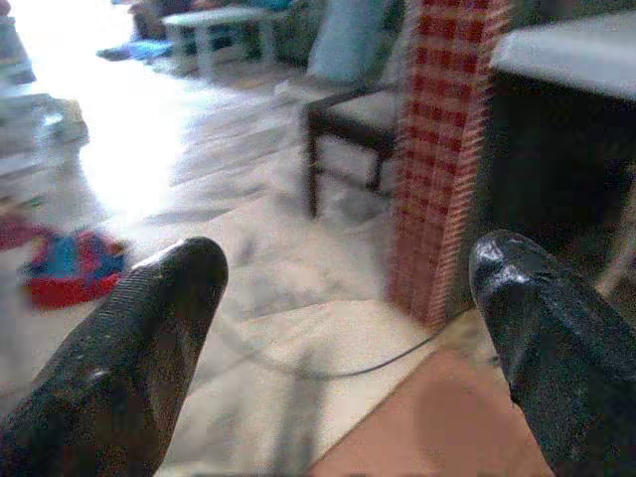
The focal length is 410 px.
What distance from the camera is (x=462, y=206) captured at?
795mm

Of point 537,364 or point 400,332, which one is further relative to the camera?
point 400,332

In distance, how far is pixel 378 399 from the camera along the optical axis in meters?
0.87

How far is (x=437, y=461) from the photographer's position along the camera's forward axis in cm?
78.8

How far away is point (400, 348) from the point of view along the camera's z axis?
964 millimetres

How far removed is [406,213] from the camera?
2.932 ft

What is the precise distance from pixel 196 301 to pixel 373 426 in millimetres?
861

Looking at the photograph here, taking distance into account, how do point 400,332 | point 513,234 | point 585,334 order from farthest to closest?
1. point 400,332
2. point 513,234
3. point 585,334

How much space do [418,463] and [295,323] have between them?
1.372 ft

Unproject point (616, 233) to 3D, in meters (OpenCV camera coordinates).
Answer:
(0.662, -0.007, 0.907)

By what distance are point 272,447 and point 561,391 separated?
0.85 metres

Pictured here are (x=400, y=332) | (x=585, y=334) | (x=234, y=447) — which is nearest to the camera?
(x=585, y=334)

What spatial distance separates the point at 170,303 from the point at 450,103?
726mm

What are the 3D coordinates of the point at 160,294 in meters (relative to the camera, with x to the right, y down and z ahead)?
(-0.028, 0.010, 0.070)

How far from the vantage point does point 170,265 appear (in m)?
0.08

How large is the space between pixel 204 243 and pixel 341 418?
33.23 inches

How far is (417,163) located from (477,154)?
0.12 metres

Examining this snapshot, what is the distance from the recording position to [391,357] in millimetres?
948

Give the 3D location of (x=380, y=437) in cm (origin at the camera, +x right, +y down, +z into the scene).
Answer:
(11.9, 41.2, 82.5)

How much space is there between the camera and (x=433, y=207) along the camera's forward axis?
830mm

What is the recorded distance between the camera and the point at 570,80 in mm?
550

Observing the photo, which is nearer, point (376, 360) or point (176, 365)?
point (176, 365)

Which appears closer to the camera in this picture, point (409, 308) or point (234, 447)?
point (234, 447)
